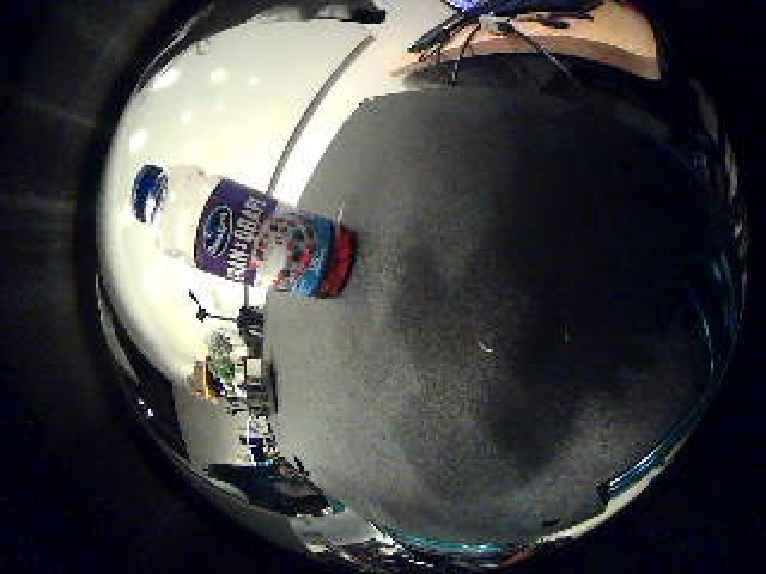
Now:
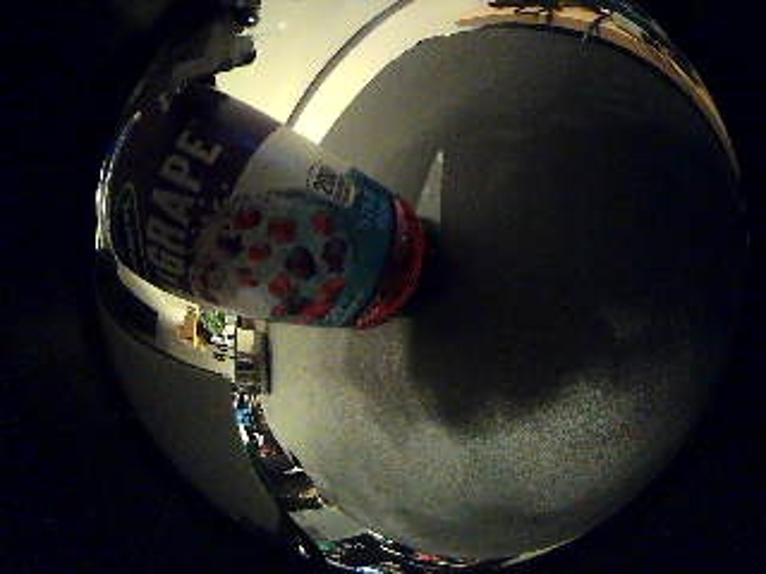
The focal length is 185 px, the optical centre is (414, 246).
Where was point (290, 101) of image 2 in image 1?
[270, 166]
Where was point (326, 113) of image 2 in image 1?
[302, 173]
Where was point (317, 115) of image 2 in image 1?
[294, 176]
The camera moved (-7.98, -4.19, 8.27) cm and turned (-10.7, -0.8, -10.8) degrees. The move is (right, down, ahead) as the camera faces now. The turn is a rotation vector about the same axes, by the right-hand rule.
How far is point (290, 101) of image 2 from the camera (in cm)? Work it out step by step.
Match in image 1: (270, 166)
Lens distortion: too large to triangulate
Estimated depth ≈ 43.9 cm
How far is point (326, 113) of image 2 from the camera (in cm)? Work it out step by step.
Match in image 1: (302, 173)
Lens distortion: too large to triangulate
Estimated depth ≈ 51.7 cm
